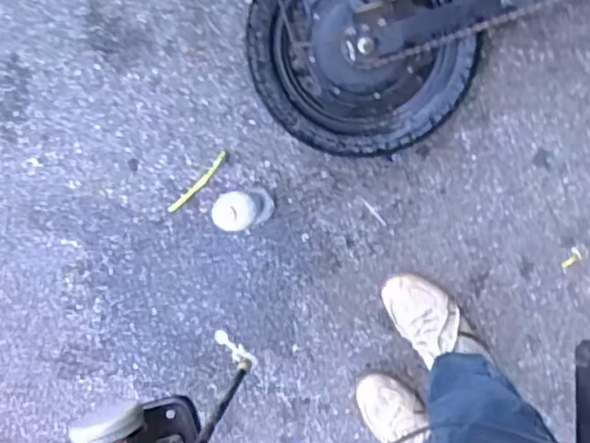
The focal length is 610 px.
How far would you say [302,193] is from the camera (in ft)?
3.596

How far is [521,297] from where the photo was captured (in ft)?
3.483

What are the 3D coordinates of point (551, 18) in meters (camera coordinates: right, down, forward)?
(0.426, -0.336, 1.013)

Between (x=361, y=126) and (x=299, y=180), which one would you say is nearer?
(x=361, y=126)

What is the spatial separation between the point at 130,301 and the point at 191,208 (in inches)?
8.50

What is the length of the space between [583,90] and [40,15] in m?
0.970

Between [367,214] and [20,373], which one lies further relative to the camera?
[20,373]

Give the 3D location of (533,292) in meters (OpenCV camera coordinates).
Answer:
(0.413, 0.123, 1.058)

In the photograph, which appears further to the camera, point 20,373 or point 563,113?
point 20,373

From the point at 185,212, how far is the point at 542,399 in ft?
2.364

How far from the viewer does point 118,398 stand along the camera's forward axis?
3.824ft

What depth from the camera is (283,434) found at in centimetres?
114.6

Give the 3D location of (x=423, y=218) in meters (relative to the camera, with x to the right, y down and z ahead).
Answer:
(0.226, -0.006, 1.073)

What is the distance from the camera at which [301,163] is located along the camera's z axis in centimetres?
109.2

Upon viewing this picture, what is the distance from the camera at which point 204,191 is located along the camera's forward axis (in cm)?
111.1

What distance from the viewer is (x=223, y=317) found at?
1141 mm

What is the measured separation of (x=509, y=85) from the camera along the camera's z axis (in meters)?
1.036

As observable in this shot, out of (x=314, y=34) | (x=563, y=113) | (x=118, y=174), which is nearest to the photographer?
(x=314, y=34)

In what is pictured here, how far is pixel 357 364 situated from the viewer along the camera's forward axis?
1.110m

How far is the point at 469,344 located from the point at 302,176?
1.325ft

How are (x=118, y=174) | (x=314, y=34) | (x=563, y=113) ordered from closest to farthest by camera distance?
(x=314, y=34) < (x=563, y=113) < (x=118, y=174)

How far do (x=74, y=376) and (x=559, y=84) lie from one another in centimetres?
103.3

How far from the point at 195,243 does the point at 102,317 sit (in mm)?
235
